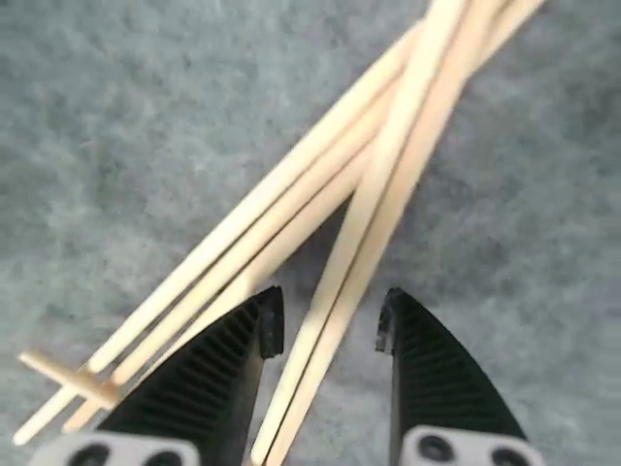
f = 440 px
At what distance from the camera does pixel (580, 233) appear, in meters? 0.114 meters.
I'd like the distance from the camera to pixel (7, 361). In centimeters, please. 14.9 centimeters.
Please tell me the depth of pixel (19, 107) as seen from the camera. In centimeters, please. 10.1 centimeters.
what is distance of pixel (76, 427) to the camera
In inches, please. 6.3 inches.
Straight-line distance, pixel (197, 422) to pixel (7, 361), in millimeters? 106 millimeters.
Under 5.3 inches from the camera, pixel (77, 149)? Yes.
